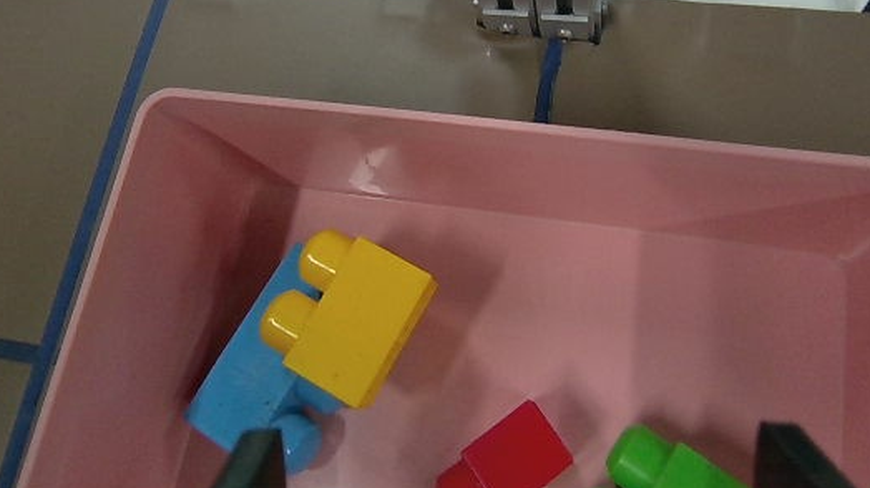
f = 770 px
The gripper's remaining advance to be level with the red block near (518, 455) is 15 centimeters.
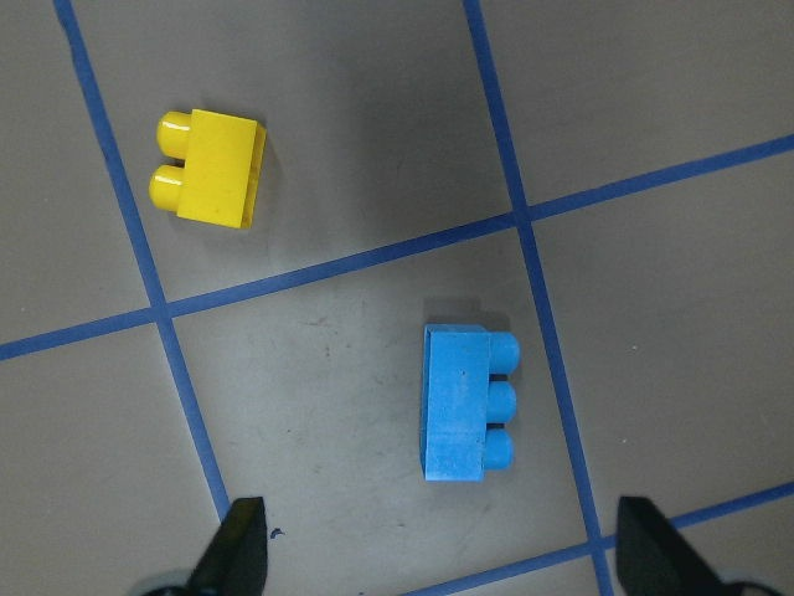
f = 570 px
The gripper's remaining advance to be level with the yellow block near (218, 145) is 17 centimeters.
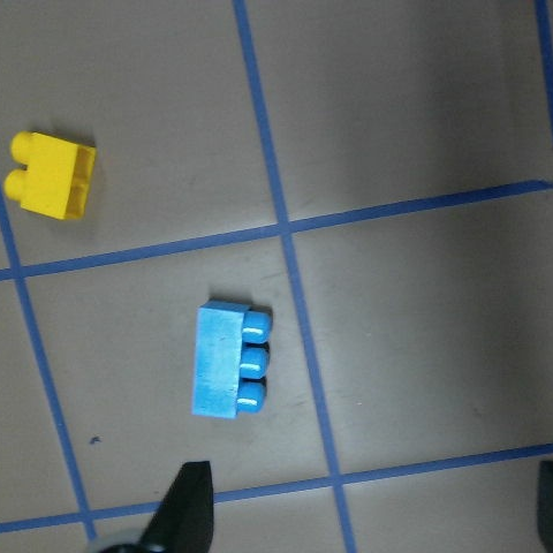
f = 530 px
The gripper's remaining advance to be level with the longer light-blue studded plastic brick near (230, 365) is 27 centimeters.
